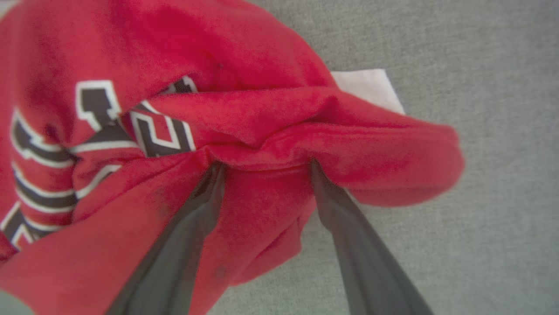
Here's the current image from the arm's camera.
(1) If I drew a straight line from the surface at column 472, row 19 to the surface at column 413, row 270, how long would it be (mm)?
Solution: 127 mm
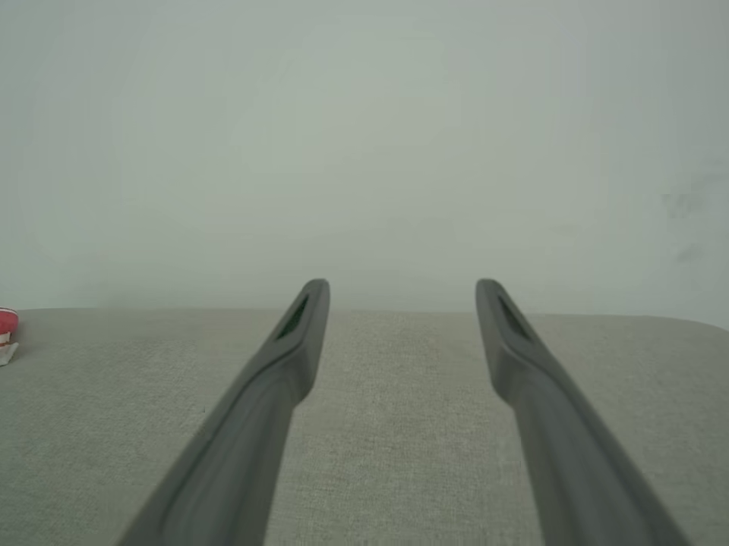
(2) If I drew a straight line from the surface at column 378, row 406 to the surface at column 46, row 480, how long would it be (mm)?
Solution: 245 mm
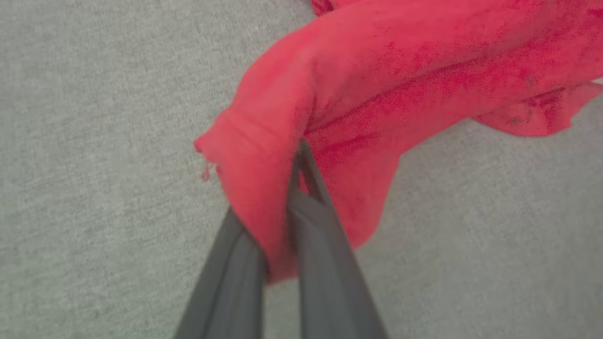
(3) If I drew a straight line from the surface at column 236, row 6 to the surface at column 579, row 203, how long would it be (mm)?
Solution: 209 mm
